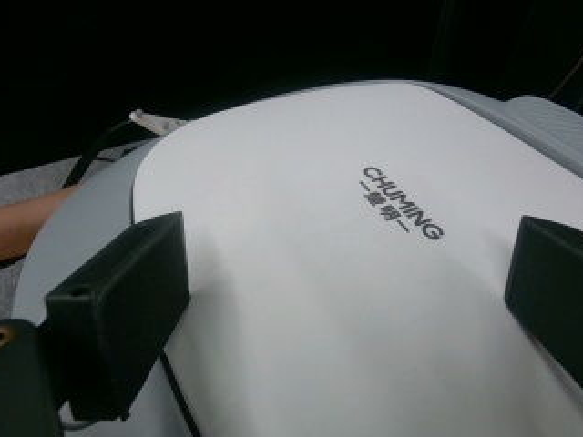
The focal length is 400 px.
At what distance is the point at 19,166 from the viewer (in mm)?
1266

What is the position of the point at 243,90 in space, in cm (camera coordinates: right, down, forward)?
(-16.4, -44.1, 136.6)

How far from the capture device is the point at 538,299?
8.4 centimetres

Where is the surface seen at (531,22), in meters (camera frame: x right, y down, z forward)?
(0.786, -0.644, 1.258)

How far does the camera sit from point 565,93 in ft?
4.374

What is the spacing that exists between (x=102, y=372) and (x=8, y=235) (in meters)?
0.418

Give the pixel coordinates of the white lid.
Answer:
(332, 274)

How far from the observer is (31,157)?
126.4 cm

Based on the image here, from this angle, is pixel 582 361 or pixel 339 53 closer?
pixel 582 361

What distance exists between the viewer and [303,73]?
1.408 metres

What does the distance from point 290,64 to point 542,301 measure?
1.394 metres

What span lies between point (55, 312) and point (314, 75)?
1469 mm

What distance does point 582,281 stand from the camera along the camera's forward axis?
71 mm

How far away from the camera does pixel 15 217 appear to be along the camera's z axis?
40.2 cm

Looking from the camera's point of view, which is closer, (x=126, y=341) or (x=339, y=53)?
(x=126, y=341)

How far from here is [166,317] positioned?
8.7cm
